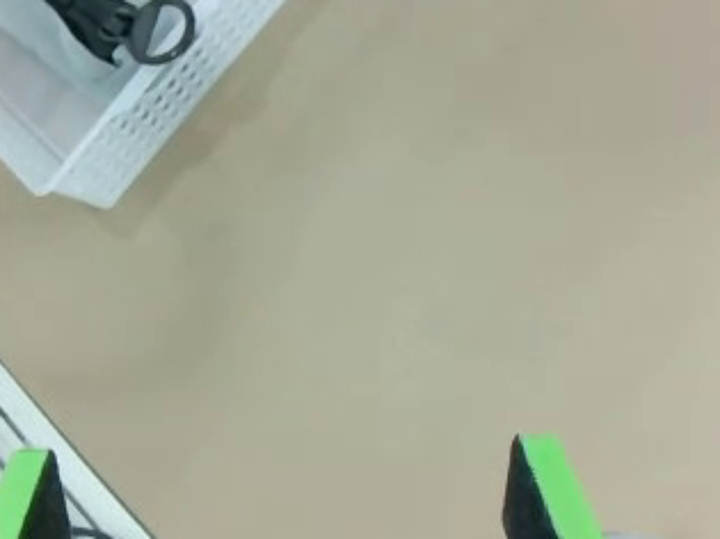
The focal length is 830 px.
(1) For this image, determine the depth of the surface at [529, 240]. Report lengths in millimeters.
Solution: 430 mm from the camera.
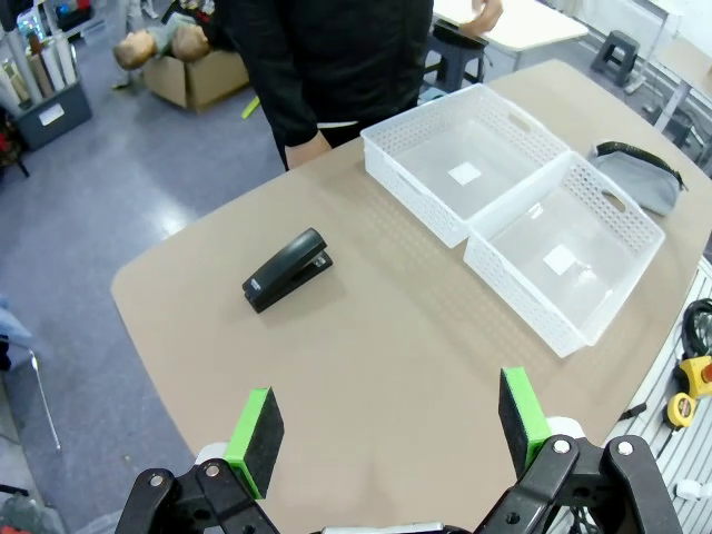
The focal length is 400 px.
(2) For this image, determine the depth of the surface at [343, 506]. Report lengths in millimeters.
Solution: 378 mm from the camera.
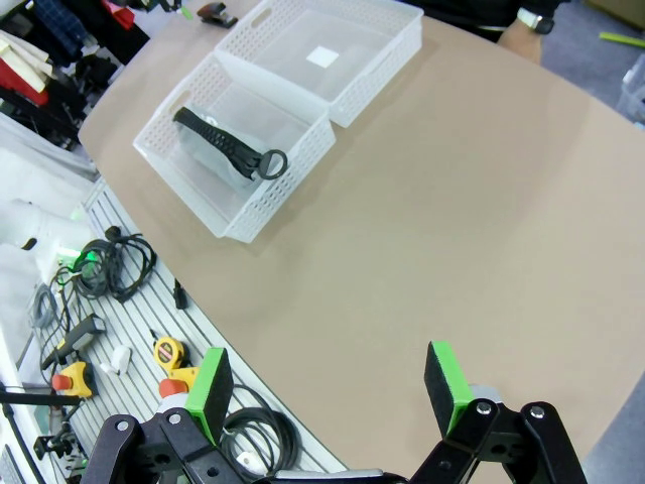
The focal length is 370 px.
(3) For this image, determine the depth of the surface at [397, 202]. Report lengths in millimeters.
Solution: 453 mm from the camera.
